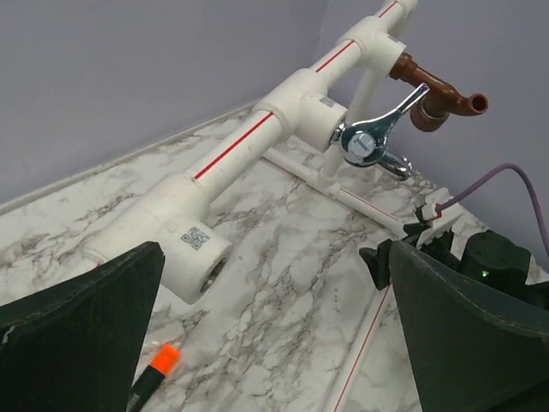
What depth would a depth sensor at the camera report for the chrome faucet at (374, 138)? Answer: around 9.5 inches
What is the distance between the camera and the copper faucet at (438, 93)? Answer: around 14.6 inches
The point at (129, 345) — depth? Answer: around 4.8 inches
